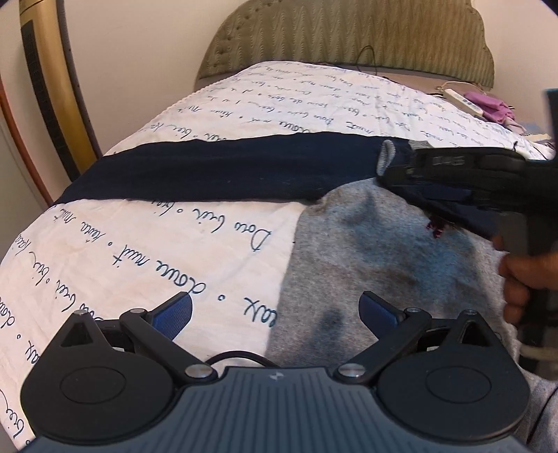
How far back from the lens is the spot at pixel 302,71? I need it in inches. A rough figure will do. 23 in
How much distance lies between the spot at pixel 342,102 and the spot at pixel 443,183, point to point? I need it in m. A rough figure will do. 0.37 m
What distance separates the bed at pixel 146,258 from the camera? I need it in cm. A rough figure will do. 20 cm
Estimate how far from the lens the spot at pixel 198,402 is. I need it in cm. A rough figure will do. 5 cm
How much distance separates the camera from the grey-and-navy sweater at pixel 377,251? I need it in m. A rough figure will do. 0.21 m
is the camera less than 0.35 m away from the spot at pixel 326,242 yes
